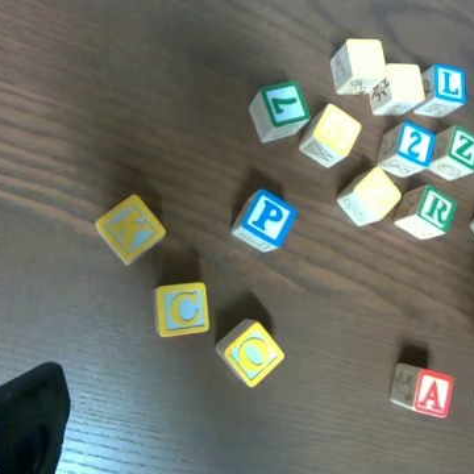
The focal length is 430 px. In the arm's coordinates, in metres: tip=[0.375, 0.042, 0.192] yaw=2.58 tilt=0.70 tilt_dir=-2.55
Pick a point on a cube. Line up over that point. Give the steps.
Cube: pixel (131, 229)
Spot straight below the gripper: (175, 339)
Gap right in the image: about -0.030 m
Gap up in the image: about 0.064 m
Image right, in the arm's axes = (cos(yaw), sin(yaw)) = (cos(2.58), sin(2.58)) = (-0.846, 0.533)
Image up, in the arm's axes = (-sin(yaw), cos(yaw)) = (-0.533, -0.846)
Move = gap right * image right + gap up * image up = -0.030 * (-0.846, 0.533) + 0.064 * (-0.533, -0.846) = (-0.009, -0.070) m
New position = tip + move = (0.375, 0.042) + (-0.009, -0.070) = (0.366, -0.028) m
Length of the move = sqrt((-0.009)^2 + (-0.070)^2) = 0.071 m
Lined up before moving (within 0.02 m)? 0.071 >= 0.02, so no
